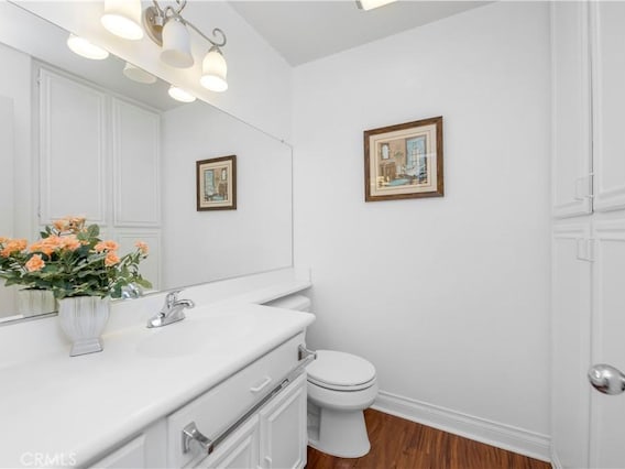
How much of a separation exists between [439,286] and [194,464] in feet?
4.97

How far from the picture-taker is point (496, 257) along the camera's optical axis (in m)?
1.63

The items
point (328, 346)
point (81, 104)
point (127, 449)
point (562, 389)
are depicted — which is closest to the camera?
point (127, 449)

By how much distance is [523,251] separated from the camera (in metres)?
1.57

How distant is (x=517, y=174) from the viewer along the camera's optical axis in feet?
5.20

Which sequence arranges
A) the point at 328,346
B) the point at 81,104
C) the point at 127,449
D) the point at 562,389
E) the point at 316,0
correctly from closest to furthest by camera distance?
1. the point at 127,449
2. the point at 81,104
3. the point at 562,389
4. the point at 316,0
5. the point at 328,346

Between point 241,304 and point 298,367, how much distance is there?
0.48 meters

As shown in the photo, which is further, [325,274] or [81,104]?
[325,274]

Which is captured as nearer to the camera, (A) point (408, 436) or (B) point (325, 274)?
(A) point (408, 436)

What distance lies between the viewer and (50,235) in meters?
0.86

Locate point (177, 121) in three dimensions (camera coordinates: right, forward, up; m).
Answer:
(-0.64, 1.33, 0.54)

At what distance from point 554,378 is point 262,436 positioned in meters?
1.40

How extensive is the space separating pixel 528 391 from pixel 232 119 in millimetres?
2199

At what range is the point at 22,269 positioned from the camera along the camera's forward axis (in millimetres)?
772

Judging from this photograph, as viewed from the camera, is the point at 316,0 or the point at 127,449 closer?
the point at 127,449

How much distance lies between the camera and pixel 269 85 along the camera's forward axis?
1.97m

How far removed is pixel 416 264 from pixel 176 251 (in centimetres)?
138

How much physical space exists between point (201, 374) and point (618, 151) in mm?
1198

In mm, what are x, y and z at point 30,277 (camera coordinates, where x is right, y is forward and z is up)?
(-791, 758, -121)

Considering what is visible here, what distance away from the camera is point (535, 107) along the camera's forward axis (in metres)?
1.54

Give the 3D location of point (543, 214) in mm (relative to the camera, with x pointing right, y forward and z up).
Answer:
(1179, 1533, 105)

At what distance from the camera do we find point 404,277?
1836mm

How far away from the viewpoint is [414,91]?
1.81 metres
